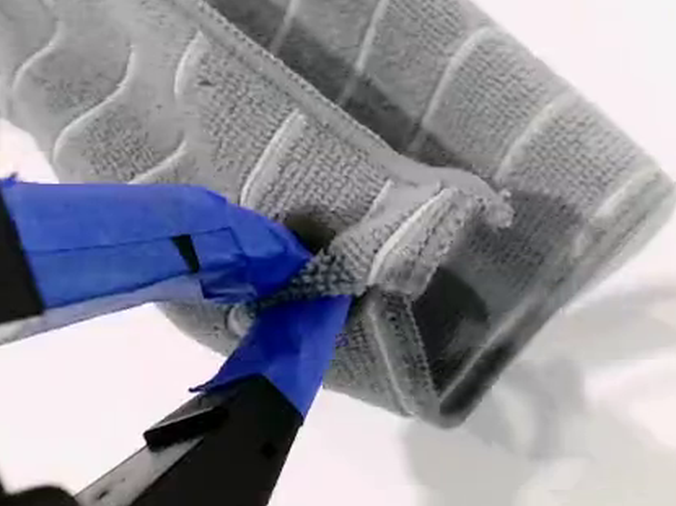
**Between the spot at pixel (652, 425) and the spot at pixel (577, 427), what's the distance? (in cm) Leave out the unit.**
1.8

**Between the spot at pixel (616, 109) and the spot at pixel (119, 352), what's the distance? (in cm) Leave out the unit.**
17.3

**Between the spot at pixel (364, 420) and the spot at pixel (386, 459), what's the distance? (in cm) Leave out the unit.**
1.3

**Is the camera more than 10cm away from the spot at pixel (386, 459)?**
yes

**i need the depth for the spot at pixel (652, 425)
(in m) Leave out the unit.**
0.185

